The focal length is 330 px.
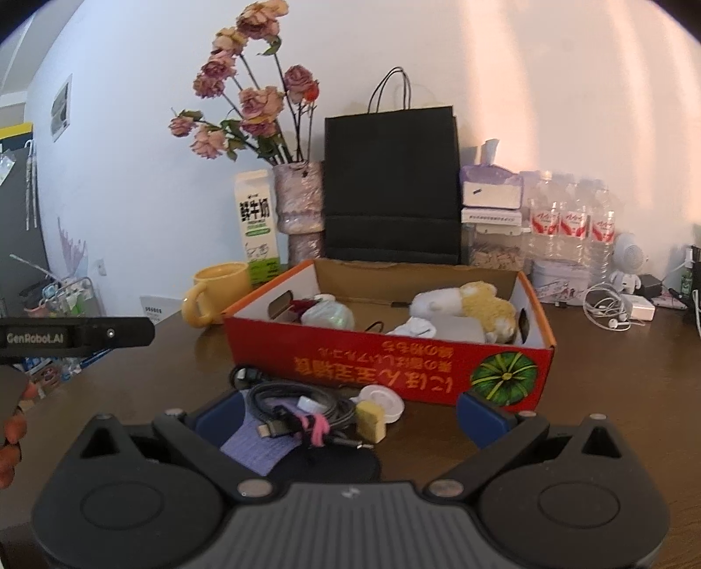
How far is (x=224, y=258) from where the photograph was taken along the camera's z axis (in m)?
0.917

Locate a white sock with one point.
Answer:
[414, 327]

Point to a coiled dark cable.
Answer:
(298, 405)

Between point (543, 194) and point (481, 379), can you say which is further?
point (543, 194)

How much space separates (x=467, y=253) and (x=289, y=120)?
0.455 meters

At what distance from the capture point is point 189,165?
83.6 cm

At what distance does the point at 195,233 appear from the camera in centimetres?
92.8

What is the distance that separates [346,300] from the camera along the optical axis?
21.04 inches

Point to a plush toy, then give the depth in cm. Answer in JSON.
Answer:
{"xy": [473, 307], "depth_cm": 37.9}

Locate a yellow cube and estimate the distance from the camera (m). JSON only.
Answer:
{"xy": [371, 421], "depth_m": 0.246}

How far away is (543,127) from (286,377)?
0.645m

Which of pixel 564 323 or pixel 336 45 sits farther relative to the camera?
pixel 336 45

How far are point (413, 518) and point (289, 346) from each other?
280mm

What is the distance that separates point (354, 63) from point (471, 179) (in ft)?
1.306

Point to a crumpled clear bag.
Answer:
(327, 315)

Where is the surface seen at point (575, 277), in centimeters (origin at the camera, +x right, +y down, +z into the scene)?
(38.0, -6.5, 45.8)

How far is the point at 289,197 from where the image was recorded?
2.031 ft

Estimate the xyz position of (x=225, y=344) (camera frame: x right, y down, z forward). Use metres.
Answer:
(-0.176, 0.040, 0.430)

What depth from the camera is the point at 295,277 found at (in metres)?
0.480

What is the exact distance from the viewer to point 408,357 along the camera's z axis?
0.277 metres

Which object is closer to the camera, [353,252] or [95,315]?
[353,252]

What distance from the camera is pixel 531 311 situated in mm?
325

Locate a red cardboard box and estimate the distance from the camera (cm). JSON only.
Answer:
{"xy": [394, 363], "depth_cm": 28.4}
